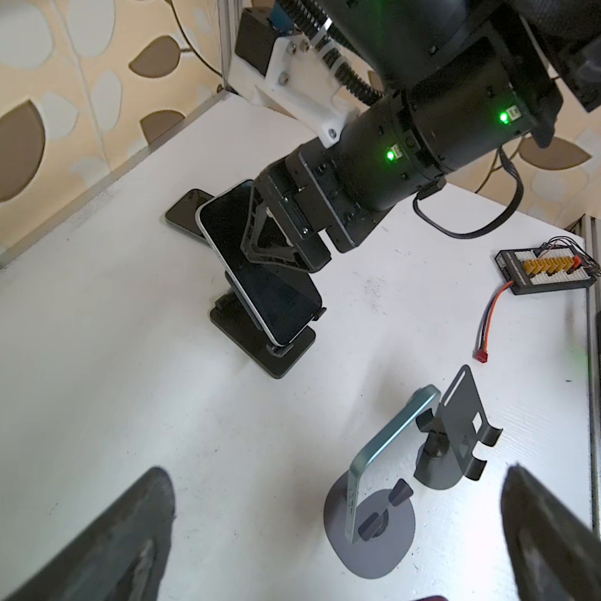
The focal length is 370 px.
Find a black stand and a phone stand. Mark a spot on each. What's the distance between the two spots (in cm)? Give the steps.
Black stand: at (231, 316), depth ≈ 43.8 cm
Phone stand: at (457, 425), depth ≈ 33.0 cm
Offset across the image ≈ 24.5 cm
Depth offset = 43.8 - 33.0 = 10.8 cm
Straight-line distance = √(offset across the image² + depth offset²) = √(24.5² + 10.8²) = 26.8 cm
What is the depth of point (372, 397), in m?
0.41
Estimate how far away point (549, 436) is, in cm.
42.2
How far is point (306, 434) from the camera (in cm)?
38.2
